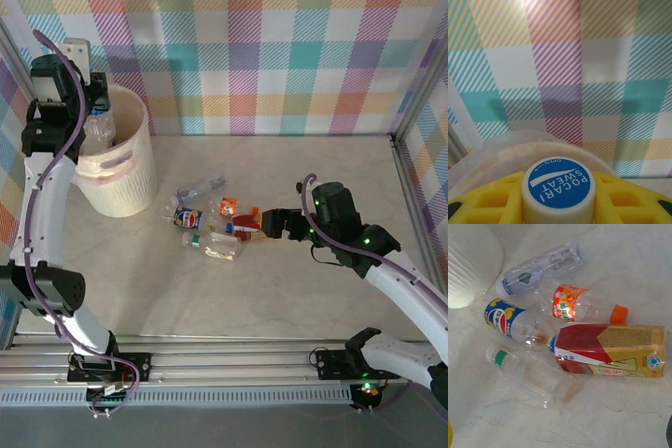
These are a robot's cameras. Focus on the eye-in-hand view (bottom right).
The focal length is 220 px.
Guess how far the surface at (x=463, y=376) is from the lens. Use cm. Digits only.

44.3

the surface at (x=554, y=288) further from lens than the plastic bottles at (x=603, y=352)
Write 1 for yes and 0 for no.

1

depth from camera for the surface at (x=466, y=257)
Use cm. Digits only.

43.1

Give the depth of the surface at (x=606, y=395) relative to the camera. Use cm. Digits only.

31.4

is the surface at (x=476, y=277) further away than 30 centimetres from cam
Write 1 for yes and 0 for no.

1

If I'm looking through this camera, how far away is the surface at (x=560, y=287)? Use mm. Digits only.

351

